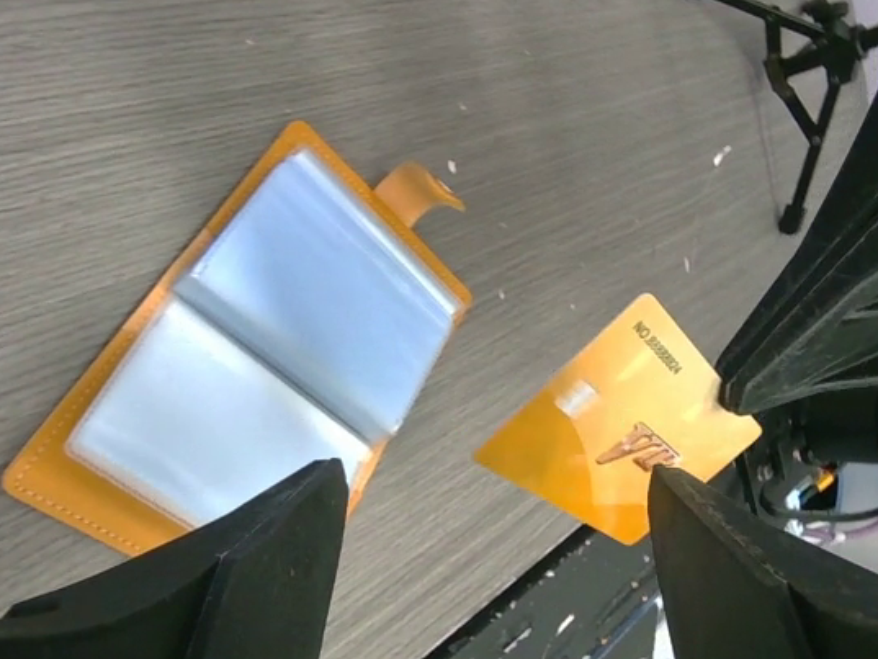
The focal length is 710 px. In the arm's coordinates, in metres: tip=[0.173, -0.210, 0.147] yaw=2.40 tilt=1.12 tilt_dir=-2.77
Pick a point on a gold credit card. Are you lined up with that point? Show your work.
Gold credit card: at (625, 416)
Where the gripper would land if lowered straight down: (246, 456)
Offset right in the picture ≈ 0.039 m
Offset up in the picture ≈ 0.012 m
Picture right, in the arm's axes = (cos(yaw), sin(yaw)) = (cos(2.40), sin(2.40)) = (-0.737, 0.675)
Picture up, in the arm's axes = (-sin(yaw), cos(yaw)) = (-0.675, -0.737)
Move = offset right × picture right + offset up × picture up = 0.039 × (-0.737, 0.675) + 0.012 × (-0.675, -0.737) = (-0.037, 0.017) m
Goal = tip + move = (0.173, -0.210) + (-0.037, 0.017) = (0.136, -0.193) m
Length of the move = √((-0.037)² + 0.017²) = 0.041 m
Lined up (within 0.02 m)? 0.041 ≥ 0.02, so no
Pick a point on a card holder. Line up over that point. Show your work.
Card holder: at (259, 373)
Where the gripper would land if lowered straight down: (246, 456)
Offset right in the picture ≈ 0.003 m
Offset up in the picture ≈ 0.029 m
Picture right, in the arm's axes = (cos(yaw), sin(yaw)) = (cos(2.40), sin(2.40)) = (-0.737, 0.675)
Picture up, in the arm's axes = (-sin(yaw), cos(yaw)) = (-0.675, -0.737)
Move = offset right × picture right + offset up × picture up = 0.003 × (-0.737, 0.675) + 0.029 × (-0.675, -0.737) = (-0.022, -0.019) m
Goal = tip + move = (0.173, -0.210) + (-0.022, -0.019) = (0.151, -0.229) m
Length of the move = √((-0.022)² + (-0.019)²) = 0.029 m
Already lined up (within 0.02 m)? 0.029 ≥ 0.02, so no
